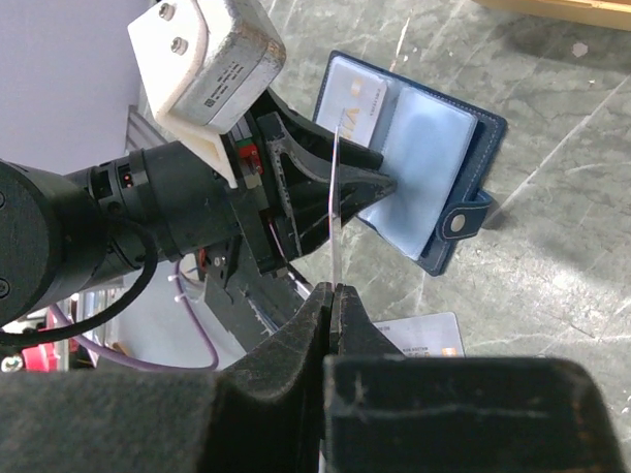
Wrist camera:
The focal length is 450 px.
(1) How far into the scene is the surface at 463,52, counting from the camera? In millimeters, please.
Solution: Maybe 255 mm.
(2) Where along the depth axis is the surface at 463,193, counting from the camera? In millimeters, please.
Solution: About 251 mm from the camera.
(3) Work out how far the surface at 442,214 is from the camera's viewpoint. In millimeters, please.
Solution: 252 mm.
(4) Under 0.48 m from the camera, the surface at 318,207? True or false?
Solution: True.
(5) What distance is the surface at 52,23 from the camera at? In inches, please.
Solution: Close to 25 in.
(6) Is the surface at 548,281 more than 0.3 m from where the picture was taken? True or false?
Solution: False.
